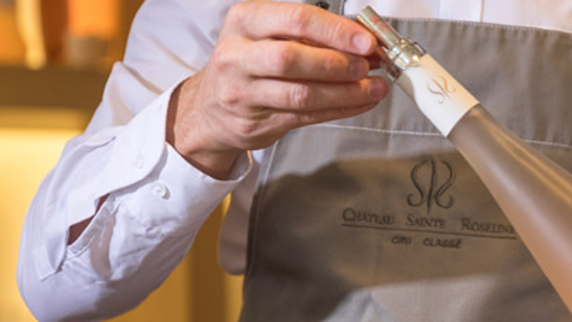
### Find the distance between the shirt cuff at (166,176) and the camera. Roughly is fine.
1.5 m

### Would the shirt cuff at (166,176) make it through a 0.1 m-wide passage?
yes

